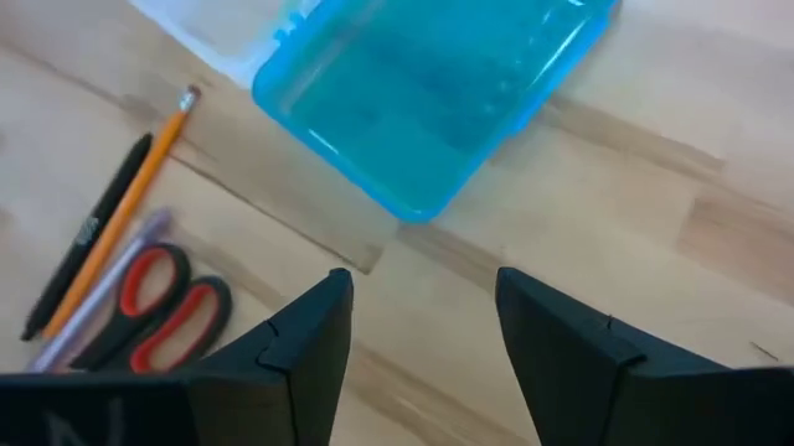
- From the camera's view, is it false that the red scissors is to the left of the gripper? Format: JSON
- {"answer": "no"}
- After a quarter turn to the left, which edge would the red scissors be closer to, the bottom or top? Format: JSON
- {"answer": "bottom"}
